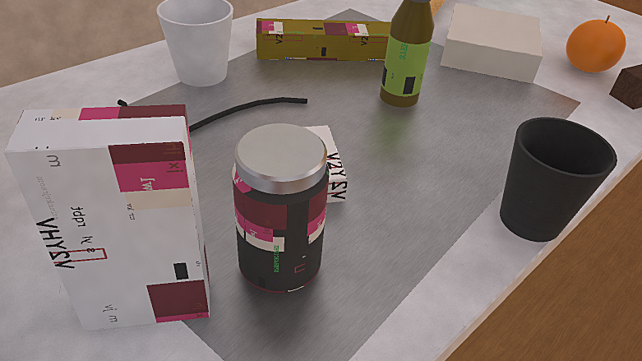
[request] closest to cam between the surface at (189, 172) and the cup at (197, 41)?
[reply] surface at (189, 172)
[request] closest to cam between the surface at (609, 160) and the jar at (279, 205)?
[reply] jar at (279, 205)
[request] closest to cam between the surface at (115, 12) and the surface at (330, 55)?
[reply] surface at (330, 55)
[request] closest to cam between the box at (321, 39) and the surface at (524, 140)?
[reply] surface at (524, 140)
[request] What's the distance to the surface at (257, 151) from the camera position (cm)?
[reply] 33.5
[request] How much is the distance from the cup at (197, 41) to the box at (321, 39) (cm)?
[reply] 17.1
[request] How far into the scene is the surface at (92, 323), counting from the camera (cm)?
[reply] 35.8
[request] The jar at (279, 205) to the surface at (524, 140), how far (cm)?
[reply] 24.6
